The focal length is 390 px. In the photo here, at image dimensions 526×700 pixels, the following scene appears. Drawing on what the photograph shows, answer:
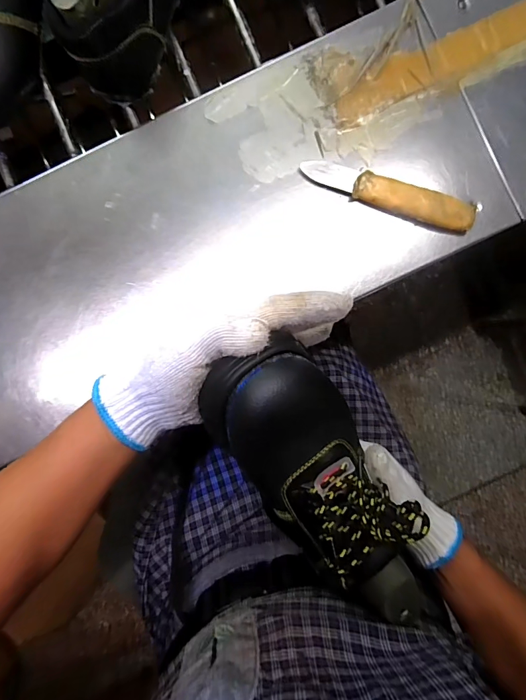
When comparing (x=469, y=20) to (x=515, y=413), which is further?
(x=515, y=413)

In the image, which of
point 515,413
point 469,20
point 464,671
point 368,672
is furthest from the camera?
point 515,413

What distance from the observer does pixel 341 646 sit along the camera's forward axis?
11.71 inches

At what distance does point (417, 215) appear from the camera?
354 mm

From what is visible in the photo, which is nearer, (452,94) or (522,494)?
(452,94)

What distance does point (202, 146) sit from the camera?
368 mm

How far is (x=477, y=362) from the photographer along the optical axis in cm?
105.6

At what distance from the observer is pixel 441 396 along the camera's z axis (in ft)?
3.52

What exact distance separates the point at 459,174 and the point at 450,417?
0.86 m

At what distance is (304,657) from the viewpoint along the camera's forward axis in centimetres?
29.1

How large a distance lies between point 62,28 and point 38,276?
0.21m

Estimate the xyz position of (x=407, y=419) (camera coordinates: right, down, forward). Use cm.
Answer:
(40.2, 19.2, 107.3)

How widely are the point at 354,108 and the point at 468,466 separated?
101.6 cm

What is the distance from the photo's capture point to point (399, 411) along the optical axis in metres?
1.07

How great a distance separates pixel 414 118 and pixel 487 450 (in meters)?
0.99

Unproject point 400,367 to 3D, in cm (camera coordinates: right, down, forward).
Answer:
(38.2, 4.9, 107.4)

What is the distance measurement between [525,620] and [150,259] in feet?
1.58

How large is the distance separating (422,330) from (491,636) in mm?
821

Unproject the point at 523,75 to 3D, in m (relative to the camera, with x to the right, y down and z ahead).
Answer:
(0.243, -0.257, 0.361)

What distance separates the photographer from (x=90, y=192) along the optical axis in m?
0.37

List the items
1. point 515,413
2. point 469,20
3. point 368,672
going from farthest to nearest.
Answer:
point 515,413, point 469,20, point 368,672

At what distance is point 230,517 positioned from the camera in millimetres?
456

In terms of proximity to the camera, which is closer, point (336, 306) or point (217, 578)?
point (336, 306)
